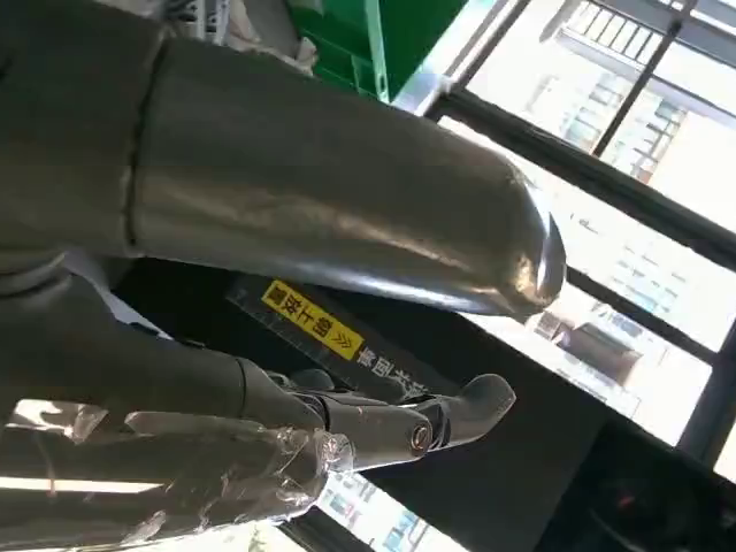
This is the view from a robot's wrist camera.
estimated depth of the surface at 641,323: 1971 mm
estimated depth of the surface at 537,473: 361 mm
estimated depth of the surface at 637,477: 350 mm
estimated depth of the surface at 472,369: 387 mm
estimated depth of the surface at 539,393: 376 mm
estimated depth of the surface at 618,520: 345 mm
